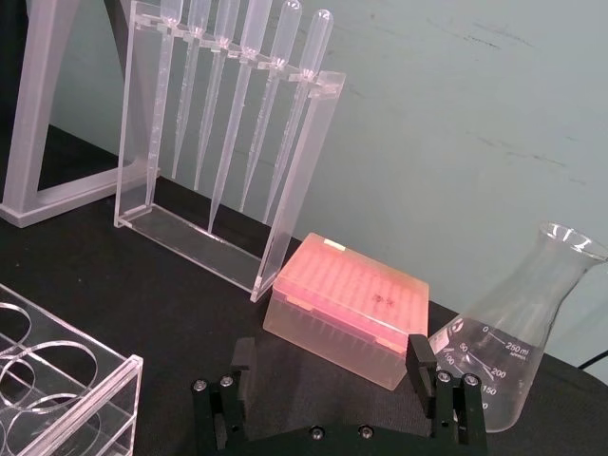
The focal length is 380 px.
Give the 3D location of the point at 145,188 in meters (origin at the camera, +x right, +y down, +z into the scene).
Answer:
(-0.146, -0.037, 0.347)

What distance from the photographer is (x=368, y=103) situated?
60.6 centimetres

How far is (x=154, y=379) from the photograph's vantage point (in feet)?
0.754

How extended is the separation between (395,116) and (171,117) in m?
0.432

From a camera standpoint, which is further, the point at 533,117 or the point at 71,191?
the point at 533,117

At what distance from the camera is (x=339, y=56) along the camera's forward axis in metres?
0.593

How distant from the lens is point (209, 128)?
29.8 centimetres

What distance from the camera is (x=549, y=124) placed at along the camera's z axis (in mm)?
531

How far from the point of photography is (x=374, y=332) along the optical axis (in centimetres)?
25.5

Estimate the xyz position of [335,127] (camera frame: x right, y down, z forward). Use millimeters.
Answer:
(56, -173, 641)

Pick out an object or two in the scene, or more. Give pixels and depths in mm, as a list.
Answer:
- black table [114, 276]: 289 mm

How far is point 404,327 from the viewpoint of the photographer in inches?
9.89

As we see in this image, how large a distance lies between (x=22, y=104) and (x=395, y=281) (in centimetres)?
31.6

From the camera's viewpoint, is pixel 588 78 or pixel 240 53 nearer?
pixel 240 53

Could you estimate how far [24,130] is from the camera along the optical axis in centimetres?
28.1

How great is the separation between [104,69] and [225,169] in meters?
0.618

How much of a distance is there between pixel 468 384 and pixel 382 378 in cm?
14.3
